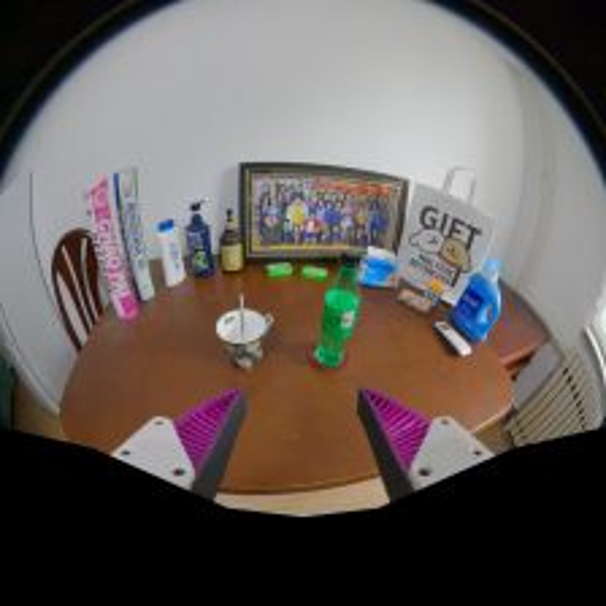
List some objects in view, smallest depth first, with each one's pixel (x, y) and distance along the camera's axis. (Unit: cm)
1. green soda bottle: [342, 298], 37.4 cm
2. patterned mug: [242, 334], 47.6 cm
3. blue detergent bottle: [474, 315], 55.1 cm
4. white bottle: [166, 234], 58.0 cm
5. white remote control: [445, 328], 58.3 cm
6. dark blue pump bottle: [198, 234], 63.4 cm
7. white gift bag: [445, 239], 64.5 cm
8. brown pump bottle: [231, 252], 70.6 cm
9. small green box: [309, 271], 75.8 cm
10. small green box: [282, 269], 76.4 cm
11. framed group photo: [288, 212], 76.4 cm

